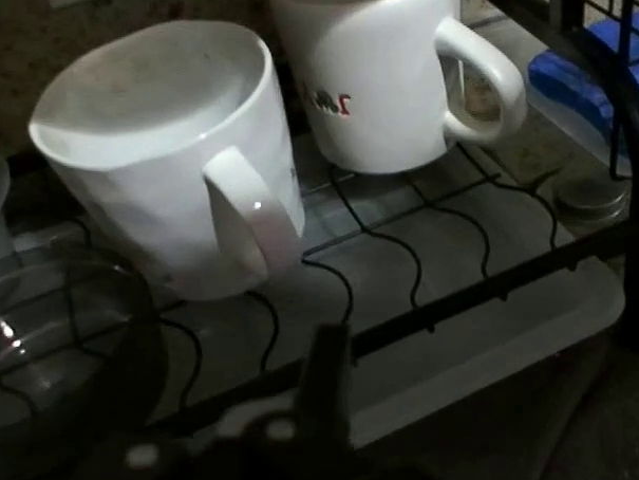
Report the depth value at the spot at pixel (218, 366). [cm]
around 35.2 cm

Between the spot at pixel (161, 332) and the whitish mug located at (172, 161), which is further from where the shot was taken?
the spot at pixel (161, 332)

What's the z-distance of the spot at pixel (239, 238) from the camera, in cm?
around 32.2 cm

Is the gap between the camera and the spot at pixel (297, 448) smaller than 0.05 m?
no

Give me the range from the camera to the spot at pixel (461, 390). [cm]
around 32.9 cm

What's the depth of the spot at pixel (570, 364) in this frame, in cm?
around 36.3 cm

